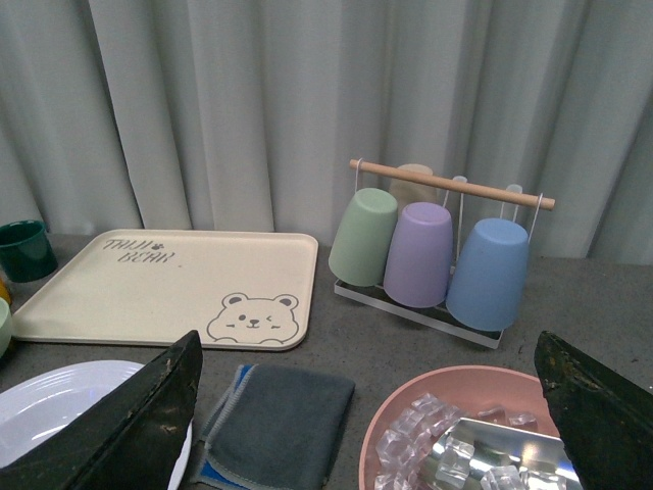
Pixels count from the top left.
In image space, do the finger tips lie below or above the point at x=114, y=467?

above

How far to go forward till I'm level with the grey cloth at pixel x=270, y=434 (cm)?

16.1

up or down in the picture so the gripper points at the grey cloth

down

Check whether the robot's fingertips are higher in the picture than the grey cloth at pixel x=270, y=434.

yes

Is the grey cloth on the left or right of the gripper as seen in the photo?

left

